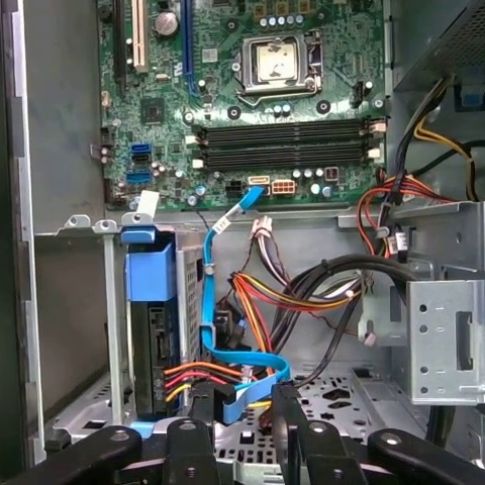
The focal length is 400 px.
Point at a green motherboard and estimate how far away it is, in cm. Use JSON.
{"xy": [230, 95], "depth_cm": 34.8}
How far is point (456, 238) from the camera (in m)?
0.22
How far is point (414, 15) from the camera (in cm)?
28.9
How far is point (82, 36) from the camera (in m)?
0.34
